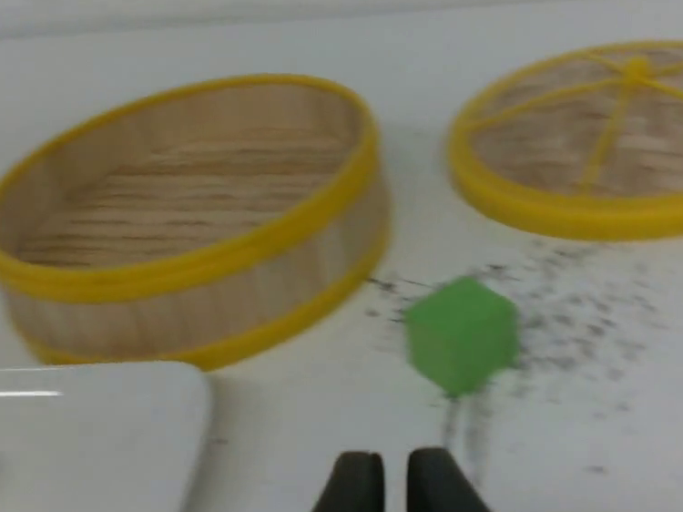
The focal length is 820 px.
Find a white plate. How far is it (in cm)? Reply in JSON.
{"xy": [75, 441], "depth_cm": 37.8}
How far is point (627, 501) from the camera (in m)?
0.299
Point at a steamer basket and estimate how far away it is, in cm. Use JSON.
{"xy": [184, 227], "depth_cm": 47.4}
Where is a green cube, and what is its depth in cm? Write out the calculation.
Pixel: (463, 318)
Edge pixels: (416, 369), (508, 300)
Size in the image = sqrt((508 - 416)^2 + (369 - 300)^2) = 115 px
Physical size ≈ 5.2 cm
Depth = focal length * physical size / size in the image = 820 * 5.2 / 115 = 37.1 cm
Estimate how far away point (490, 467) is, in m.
0.325
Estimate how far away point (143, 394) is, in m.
0.377
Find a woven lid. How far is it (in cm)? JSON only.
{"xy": [646, 138], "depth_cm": 44.6}
